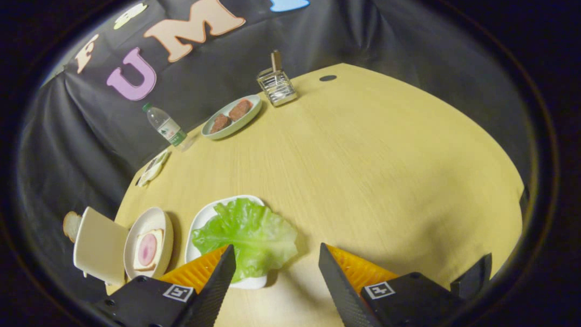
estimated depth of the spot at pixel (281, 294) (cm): 13.2
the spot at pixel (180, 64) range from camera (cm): 57.6
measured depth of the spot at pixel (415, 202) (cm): 15.4
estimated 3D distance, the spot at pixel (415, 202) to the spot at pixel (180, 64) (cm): 96.6
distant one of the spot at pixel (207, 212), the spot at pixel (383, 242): spot at pixel (207, 212)
